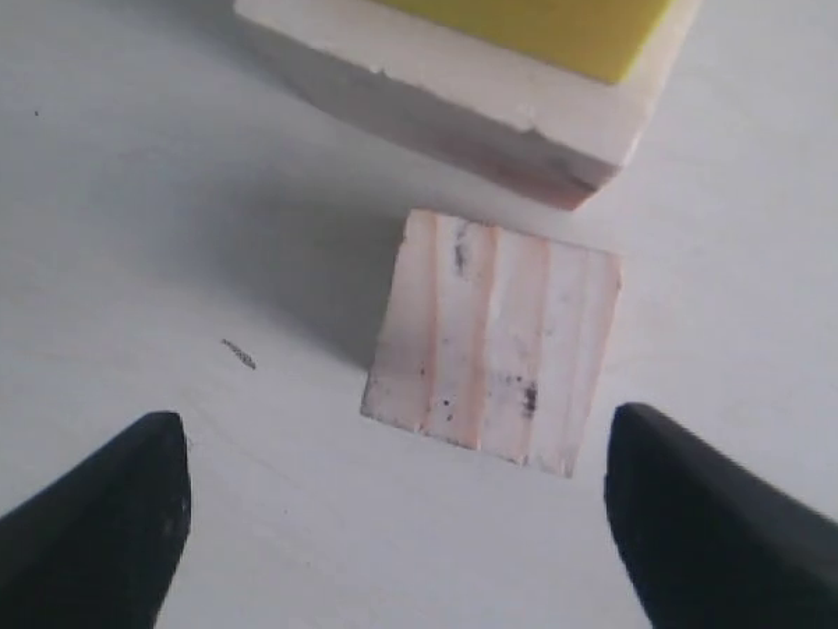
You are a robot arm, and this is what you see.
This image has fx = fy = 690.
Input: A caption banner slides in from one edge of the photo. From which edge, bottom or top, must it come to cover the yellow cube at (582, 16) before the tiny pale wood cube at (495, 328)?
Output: top
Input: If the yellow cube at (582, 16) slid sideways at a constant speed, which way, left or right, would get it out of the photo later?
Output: left
